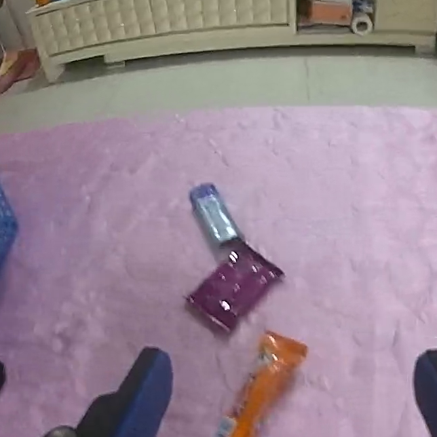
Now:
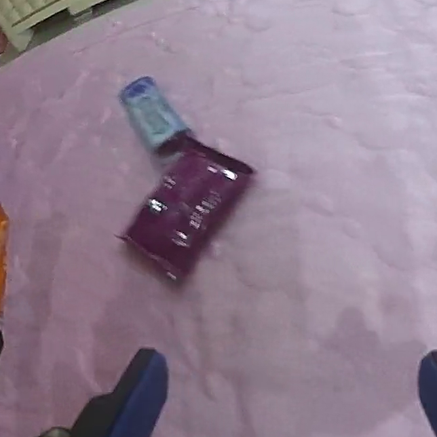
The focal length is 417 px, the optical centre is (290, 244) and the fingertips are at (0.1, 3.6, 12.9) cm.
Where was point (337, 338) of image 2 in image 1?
[325, 387]
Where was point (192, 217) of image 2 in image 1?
[237, 295]
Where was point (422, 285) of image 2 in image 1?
[378, 361]
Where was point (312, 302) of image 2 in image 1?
[311, 363]
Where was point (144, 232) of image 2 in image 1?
[203, 298]
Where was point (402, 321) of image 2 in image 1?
[364, 382]
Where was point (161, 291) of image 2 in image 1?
[213, 341]
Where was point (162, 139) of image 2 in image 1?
[223, 238]
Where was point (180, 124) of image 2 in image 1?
[236, 230]
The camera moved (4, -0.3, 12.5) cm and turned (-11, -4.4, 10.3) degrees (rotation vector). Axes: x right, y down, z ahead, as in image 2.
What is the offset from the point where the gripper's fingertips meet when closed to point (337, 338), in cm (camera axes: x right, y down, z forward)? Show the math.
Match in image 1: (325, 387)
Lens distortion: too large to triangulate
Depth ≈ 18.1 cm
Right of the camera = (x − centre x) × depth / focal length = (337 − 290) × 18.1 / 417 = 2.0 cm
Down from the camera = (y − centre y) × depth / focal length = (338 − 244) × 18.1 / 417 = 4.1 cm
From the fingertips = (right, down, depth) − fingertips = (2.0, 4.1, 18.1) − (0.1, 3.6, 12.9) = (1.9, 0.5, 5.2) cm
Would the fingertips close on that exact spot? no
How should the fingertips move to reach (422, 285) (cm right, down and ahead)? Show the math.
Match in image 1: (378, 361)
Lens distortion: too large to triangulate
Depth ≈ 18.4 cm
Right of the camera ≈ 6.1 cm
Down from the camera ≈ 1.9 cm
From the fingertips = (right, down, depth) − fingertips = (6.1, 1.9, 18.4) − (0.1, 3.6, 12.9) = (6.0, -1.7, 5.5) cm
Would the fingertips close on that exact spot? no
